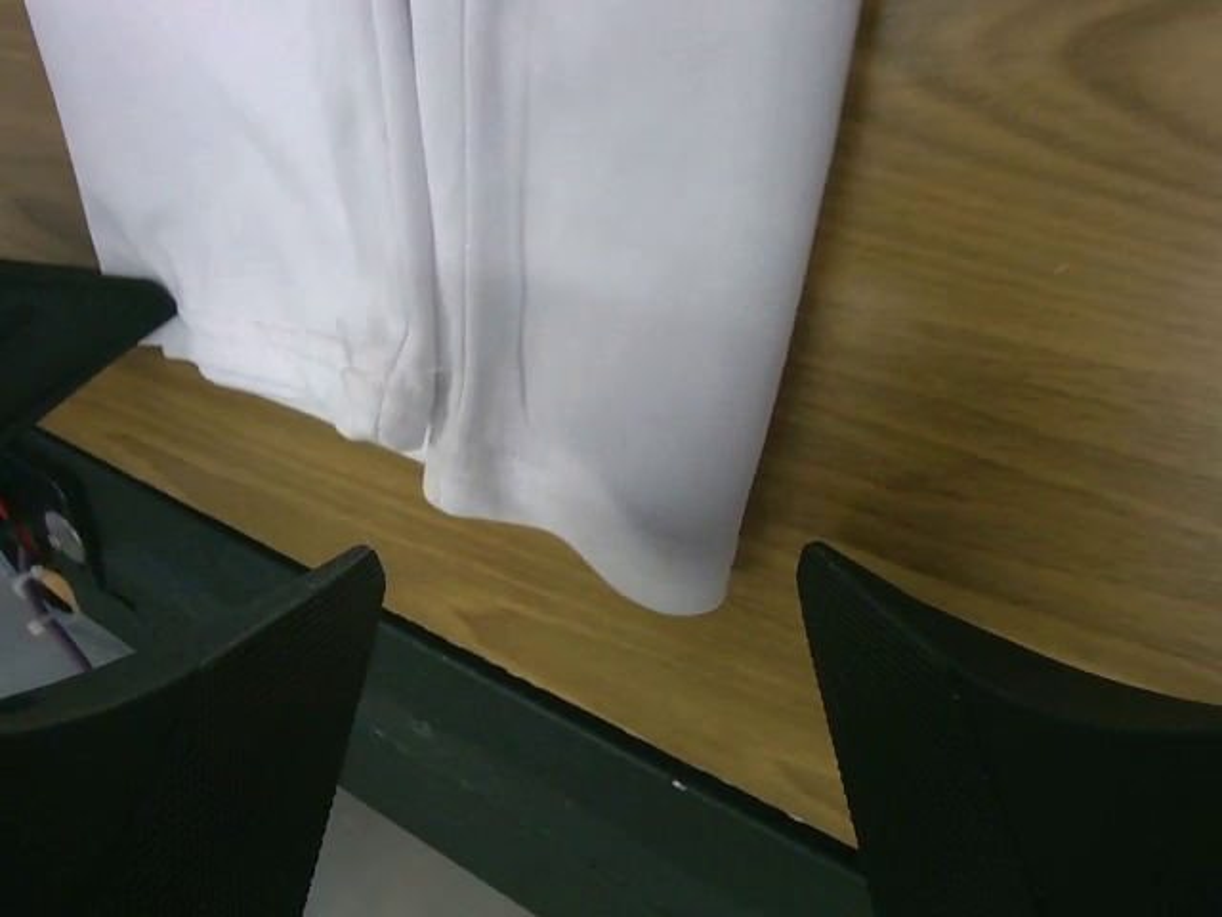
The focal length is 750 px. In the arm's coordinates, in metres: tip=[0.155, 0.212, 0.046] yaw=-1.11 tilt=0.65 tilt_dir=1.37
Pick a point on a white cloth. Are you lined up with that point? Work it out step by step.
White cloth: at (489, 234)
Going straight down, the gripper lands at: (639, 511)
Error right in the picture ~ -0.044 m
Error up in the picture ~ 0.054 m
Picture right, in the arm's axes = (cos(yaw), sin(yaw)) = (cos(-1.11), sin(-1.11)) = (0.445, -0.896)
Picture up, in the arm's axes = (-sin(yaw), cos(yaw)) = (0.896, 0.445)
Move = error right * picture right + error up * picture up = -0.044 * (0.445, -0.896) + 0.054 * (0.896, 0.445) = (0.029, 0.063) m
New position = tip + move = (0.155, 0.212) + (0.029, 0.063) = (0.184, 0.275) m
Length of the move = sqrt(0.029**2 + 0.063**2) = 0.069 m
Lined up (within 0.02 m)? 0.069 >= 0.02, so no
